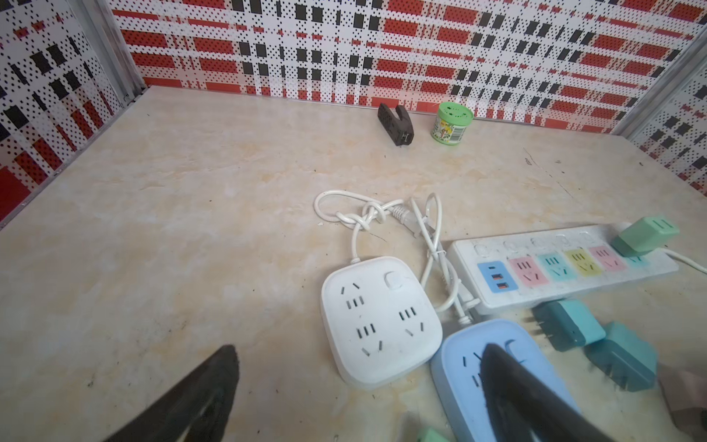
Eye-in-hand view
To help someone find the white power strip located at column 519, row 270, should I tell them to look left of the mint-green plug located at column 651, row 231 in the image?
Yes.
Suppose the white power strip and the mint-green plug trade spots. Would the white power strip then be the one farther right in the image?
Yes.
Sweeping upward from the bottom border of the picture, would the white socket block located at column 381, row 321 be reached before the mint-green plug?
Yes.
